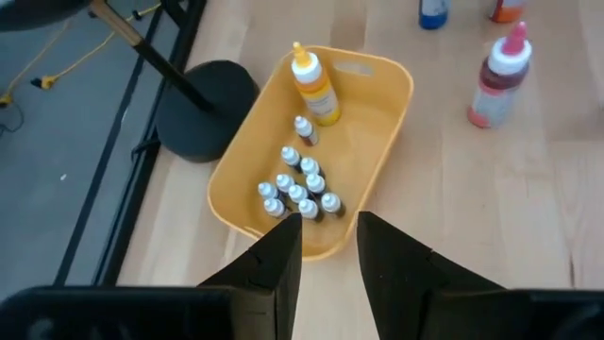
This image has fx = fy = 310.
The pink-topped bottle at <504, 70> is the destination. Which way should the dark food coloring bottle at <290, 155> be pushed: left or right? right
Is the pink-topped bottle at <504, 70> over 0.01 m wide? Yes
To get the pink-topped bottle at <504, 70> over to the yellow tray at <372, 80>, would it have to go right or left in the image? left
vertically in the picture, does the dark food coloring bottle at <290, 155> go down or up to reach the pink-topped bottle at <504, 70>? up
